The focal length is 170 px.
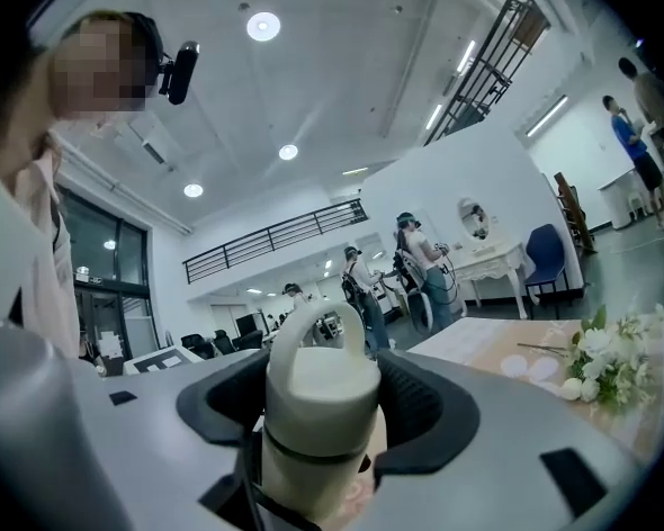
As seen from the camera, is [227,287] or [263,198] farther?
[263,198]

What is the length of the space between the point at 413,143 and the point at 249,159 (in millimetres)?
6560

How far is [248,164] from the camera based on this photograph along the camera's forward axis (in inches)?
168.27

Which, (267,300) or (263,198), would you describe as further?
(267,300)

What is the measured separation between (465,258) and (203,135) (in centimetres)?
602.2

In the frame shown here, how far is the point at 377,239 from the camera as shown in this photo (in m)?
5.230

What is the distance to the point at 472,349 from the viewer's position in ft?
1.222

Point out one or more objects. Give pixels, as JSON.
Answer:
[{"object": "loop-handled lid", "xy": [320, 386]}]

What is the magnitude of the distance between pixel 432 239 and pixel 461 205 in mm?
793

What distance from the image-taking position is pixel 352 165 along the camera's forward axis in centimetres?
591.3

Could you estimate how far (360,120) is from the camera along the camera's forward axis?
14.473 ft

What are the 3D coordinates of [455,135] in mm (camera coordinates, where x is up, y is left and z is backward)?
(1719, -1651, -1649)

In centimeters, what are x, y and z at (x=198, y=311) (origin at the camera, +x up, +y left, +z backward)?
(-147.0, 426.5, -446.5)

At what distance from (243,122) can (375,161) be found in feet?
14.894

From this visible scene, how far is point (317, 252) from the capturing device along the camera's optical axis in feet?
15.403

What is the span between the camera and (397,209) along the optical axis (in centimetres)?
342.1

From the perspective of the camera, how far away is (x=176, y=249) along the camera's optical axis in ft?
13.616

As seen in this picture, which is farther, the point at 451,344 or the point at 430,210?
the point at 430,210
